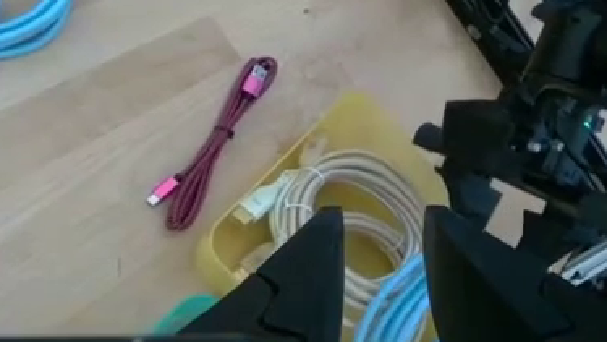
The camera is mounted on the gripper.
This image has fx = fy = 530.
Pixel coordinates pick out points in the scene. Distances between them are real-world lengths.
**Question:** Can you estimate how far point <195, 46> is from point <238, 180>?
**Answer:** 0.120 m

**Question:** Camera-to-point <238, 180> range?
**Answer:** 0.430 m

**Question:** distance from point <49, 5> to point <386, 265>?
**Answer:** 0.335 m

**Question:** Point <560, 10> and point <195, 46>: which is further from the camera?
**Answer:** Point <195, 46>

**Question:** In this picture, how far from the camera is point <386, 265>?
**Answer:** 0.461 m

